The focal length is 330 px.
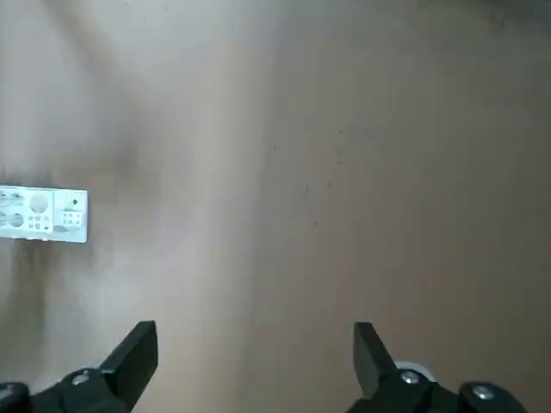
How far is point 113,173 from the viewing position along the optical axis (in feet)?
2.052

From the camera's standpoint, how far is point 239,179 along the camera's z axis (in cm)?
61.1

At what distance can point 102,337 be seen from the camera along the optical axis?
64.5 cm

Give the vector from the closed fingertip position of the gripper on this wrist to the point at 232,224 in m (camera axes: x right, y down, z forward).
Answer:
(-0.074, -0.023, 0.461)

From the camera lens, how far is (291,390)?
2.060 ft

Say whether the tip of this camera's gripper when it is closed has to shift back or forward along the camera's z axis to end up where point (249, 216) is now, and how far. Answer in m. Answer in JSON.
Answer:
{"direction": "forward", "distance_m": 0.458}

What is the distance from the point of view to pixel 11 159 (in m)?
0.636

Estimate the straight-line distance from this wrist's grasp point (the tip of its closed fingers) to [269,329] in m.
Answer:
0.499

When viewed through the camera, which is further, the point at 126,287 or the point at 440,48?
the point at 126,287

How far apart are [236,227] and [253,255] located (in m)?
0.060

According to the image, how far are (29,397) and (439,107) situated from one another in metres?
0.647

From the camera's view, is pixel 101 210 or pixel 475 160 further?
pixel 101 210

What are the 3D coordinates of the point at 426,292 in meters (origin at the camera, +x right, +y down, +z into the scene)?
(0.272, 0.153, 0.602)

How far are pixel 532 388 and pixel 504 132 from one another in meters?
0.464

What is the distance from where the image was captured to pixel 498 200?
0.585 meters

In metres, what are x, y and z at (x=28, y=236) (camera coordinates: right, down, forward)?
(-0.475, 0.054, 0.633)

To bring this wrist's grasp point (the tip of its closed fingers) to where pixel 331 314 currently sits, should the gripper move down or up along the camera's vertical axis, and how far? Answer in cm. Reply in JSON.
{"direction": "down", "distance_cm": 14.2}

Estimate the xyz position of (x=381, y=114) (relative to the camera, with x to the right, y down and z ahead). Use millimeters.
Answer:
(186, -167, 589)

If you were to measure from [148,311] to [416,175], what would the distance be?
559 mm

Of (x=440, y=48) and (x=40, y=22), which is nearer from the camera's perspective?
(x=440, y=48)

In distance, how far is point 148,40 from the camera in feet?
1.994

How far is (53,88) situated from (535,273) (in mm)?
946

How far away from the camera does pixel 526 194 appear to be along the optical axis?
0.581 metres

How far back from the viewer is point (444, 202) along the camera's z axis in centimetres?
59.1

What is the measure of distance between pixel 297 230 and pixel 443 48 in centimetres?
40.9
